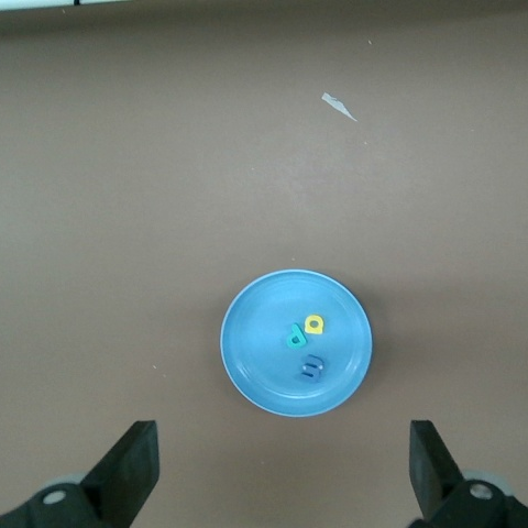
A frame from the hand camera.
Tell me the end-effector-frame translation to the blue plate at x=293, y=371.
1.7 centimeters left, then 11.3 centimeters down, then 40.6 centimeters forward

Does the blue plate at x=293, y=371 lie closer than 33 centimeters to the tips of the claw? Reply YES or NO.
NO

